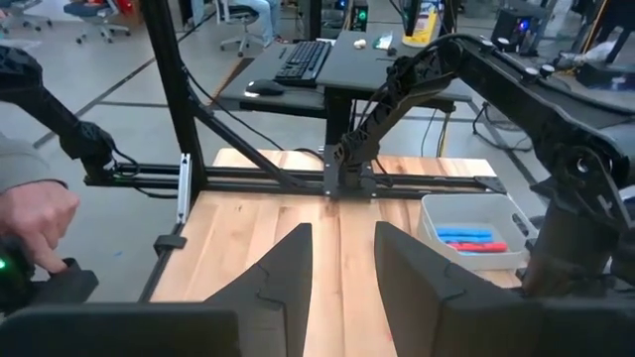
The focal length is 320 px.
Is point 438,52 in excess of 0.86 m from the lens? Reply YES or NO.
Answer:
NO
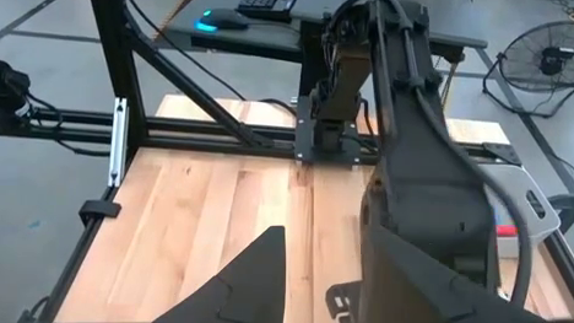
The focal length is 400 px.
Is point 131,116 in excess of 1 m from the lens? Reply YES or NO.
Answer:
NO
